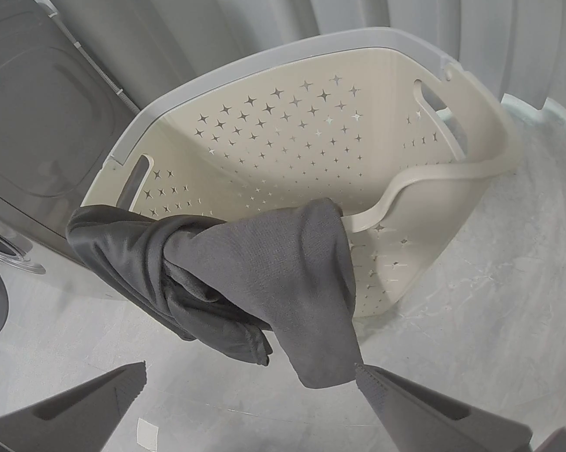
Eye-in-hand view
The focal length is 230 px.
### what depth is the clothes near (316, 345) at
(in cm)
18.9 cm

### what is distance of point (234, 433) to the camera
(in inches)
12.4 in

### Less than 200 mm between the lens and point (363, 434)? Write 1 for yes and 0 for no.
0

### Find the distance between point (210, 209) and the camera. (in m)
0.444 m

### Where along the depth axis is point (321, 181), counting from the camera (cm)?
43.6 cm

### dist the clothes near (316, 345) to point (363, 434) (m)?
0.268 m

